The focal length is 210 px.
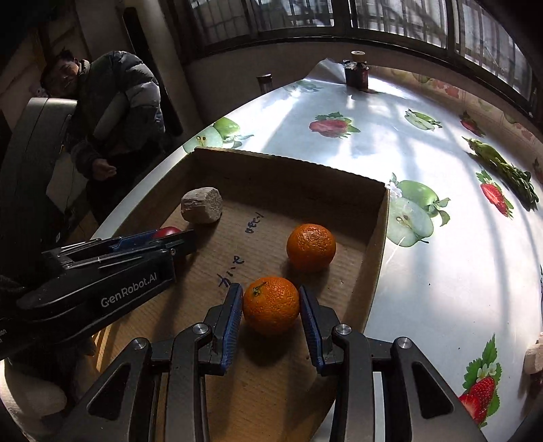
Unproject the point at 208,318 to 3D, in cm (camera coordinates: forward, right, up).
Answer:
(8.6, -2.7, -3.8)

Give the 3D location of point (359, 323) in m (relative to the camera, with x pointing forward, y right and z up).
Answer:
(0.093, 0.047, -0.046)

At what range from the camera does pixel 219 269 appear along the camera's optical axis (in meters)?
0.157

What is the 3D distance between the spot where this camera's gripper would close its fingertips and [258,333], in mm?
29

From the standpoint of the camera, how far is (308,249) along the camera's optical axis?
0.422ft

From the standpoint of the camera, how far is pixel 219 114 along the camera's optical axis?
159.2 centimetres

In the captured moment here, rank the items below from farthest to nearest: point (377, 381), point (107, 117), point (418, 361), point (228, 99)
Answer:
point (228, 99) > point (107, 117) > point (377, 381) > point (418, 361)

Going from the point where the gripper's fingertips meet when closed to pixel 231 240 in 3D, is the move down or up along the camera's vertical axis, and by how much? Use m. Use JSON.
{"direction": "up", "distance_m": 0.032}

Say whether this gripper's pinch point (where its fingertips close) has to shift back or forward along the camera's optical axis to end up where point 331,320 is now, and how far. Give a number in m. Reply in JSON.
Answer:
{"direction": "back", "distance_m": 0.045}

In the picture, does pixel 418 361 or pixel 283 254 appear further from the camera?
pixel 283 254

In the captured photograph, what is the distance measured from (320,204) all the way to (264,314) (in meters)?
0.109

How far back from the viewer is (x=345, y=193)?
15.7 cm

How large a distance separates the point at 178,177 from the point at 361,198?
0.182 m

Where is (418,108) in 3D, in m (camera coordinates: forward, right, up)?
(0.290, 0.313, 0.264)

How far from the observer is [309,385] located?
101mm

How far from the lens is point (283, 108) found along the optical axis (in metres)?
0.318

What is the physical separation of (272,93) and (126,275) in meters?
0.387

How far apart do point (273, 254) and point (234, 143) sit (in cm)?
18.6

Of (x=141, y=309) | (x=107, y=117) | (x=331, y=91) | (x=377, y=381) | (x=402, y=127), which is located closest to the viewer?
(x=377, y=381)

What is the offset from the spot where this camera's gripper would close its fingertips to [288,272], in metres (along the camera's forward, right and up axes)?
(0.018, 0.013, 0.010)

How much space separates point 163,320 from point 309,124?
30.3cm

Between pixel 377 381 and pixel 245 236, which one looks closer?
pixel 377 381

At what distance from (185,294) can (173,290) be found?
0.042 ft

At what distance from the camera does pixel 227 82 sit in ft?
4.200

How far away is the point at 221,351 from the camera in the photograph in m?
0.069

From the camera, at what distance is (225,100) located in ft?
4.693

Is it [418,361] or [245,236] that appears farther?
[245,236]
